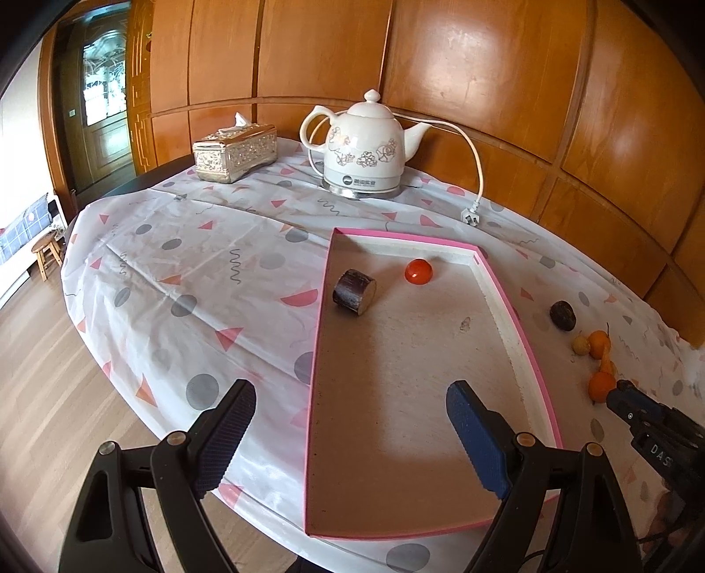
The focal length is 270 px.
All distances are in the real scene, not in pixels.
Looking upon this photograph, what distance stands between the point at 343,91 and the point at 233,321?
55.1cm

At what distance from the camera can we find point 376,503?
13.8cm

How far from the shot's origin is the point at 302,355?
214 mm

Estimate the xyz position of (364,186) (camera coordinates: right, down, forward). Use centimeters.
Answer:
(2.3, -20.5, 42.6)

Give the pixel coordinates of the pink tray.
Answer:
(510, 304)

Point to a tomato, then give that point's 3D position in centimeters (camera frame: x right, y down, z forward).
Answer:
(417, 271), at (7.0, -3.7, 27.2)

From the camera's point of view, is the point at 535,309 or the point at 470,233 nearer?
the point at 535,309

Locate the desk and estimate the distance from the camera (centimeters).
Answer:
(185,246), 30.9 centimeters

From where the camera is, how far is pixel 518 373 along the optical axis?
0.690 ft

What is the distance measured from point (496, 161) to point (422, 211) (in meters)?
0.22

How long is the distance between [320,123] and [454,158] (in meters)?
0.28

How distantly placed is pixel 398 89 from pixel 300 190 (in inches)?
11.85

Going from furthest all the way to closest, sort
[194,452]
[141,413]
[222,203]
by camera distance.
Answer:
1. [222,203]
2. [141,413]
3. [194,452]

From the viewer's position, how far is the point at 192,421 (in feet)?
0.56

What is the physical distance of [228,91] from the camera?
0.56m

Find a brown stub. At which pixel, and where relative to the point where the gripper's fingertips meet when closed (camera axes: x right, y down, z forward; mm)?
(354, 292), offset (3, -48, 97)

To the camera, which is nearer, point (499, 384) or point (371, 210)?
point (499, 384)

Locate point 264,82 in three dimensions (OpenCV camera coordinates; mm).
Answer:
(-226, -593, 504)

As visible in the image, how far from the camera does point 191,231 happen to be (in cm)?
33.6

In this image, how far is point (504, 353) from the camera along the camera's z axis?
0.23 m

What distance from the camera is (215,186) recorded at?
1.477 ft
